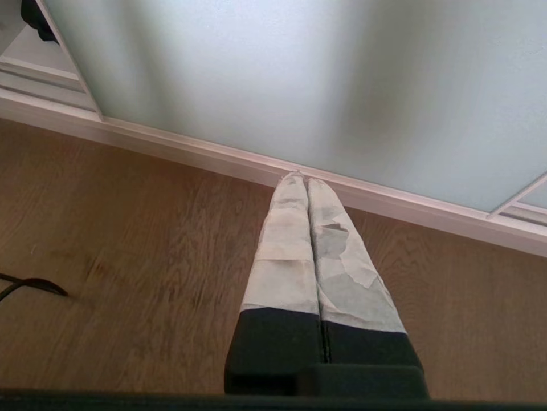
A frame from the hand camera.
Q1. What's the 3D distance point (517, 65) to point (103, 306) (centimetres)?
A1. 75.0 centimeters

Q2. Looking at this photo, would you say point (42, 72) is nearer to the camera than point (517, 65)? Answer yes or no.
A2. no

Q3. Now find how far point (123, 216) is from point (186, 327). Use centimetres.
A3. 26.5 centimeters

